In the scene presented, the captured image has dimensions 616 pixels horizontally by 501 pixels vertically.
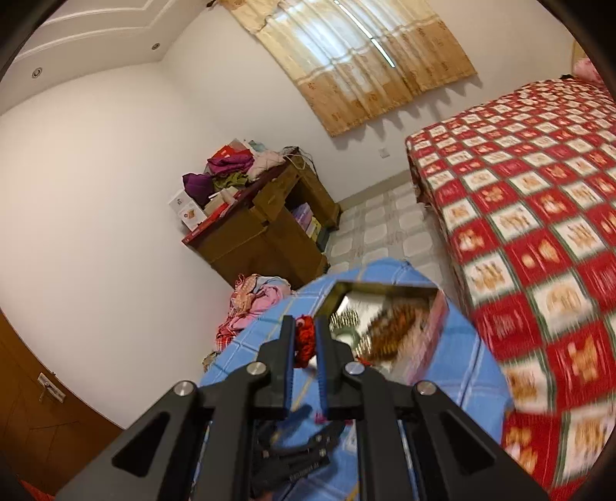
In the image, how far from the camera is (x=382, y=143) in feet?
5.926

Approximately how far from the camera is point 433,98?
138.1cm

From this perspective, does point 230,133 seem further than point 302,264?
Yes

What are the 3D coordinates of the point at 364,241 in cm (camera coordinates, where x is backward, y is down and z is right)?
(-170.3, -16.0, 47.4)

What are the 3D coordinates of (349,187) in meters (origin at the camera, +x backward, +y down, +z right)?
(-2.189, -0.736, 0.474)

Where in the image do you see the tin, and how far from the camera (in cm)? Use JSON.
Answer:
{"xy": [431, 320], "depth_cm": 23.0}

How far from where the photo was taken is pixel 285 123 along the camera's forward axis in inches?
74.52

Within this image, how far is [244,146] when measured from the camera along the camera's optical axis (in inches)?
71.91

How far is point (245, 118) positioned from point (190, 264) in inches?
58.54

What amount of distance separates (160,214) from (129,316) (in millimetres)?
701

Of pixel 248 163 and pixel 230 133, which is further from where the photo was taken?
pixel 230 133

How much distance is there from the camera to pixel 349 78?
4.748 ft

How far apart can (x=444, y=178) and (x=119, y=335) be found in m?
1.543

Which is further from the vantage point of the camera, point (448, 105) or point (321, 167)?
point (321, 167)

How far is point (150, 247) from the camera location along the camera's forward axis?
1244 millimetres

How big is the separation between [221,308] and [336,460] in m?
1.460

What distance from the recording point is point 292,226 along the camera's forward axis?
148.2cm

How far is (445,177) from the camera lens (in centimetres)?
52.1
